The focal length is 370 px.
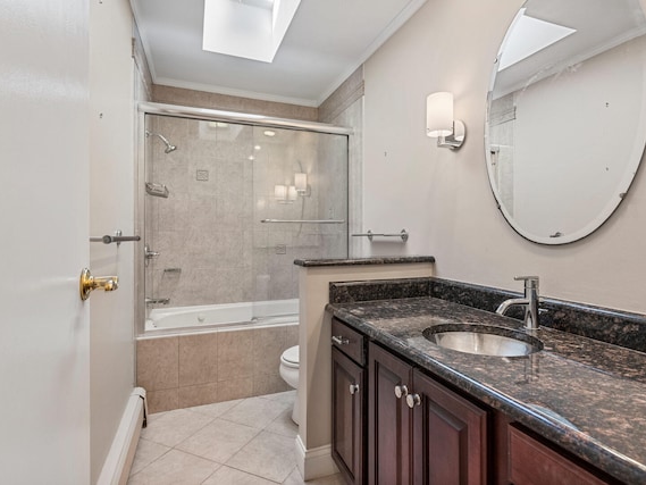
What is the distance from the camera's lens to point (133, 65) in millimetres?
2308

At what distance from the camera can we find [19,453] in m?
0.51

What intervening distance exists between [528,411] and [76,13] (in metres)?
1.20

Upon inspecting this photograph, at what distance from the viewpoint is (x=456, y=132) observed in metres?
1.73

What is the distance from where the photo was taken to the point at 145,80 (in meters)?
2.90

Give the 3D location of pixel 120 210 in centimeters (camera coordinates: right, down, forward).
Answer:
(-104, -16, 193)

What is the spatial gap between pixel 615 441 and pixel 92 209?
1600 mm

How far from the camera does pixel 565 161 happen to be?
1248 millimetres

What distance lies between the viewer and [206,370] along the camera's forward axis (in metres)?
2.51

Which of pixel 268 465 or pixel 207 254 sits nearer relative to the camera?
pixel 268 465

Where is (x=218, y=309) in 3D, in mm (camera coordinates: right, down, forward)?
(-917, 590, 3261)

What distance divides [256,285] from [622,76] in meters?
2.78

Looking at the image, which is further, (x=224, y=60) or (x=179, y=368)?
(x=224, y=60)

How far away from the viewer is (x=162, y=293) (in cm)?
303

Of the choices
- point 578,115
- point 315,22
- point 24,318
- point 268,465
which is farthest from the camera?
point 315,22

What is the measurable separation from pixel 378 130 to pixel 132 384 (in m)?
2.27

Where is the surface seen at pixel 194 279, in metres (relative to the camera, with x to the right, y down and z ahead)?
(-1.12, 0.33, 3.26)

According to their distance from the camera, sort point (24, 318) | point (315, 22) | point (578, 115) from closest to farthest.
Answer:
point (24, 318)
point (578, 115)
point (315, 22)

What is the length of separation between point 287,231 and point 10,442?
2.90 metres

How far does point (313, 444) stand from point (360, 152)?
2.02 meters

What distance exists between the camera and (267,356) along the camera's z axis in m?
2.65

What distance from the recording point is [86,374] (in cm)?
87

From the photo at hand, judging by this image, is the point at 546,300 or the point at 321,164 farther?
the point at 321,164
